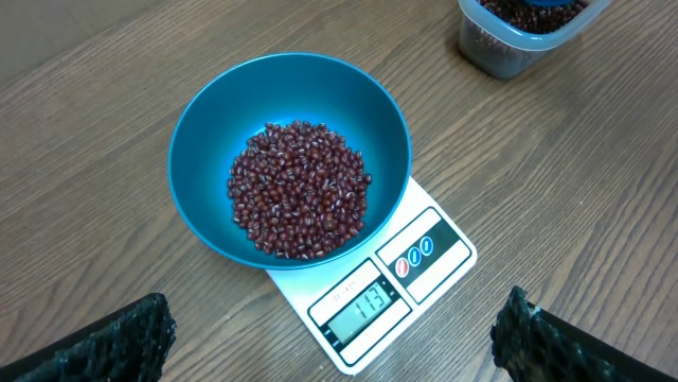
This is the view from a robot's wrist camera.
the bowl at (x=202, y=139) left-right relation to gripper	Left
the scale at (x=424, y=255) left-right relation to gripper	Right
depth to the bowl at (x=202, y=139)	265 millimetres
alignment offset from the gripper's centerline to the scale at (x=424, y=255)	Right: 72 millimetres and down: 105 millimetres
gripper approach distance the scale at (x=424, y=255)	169 millimetres
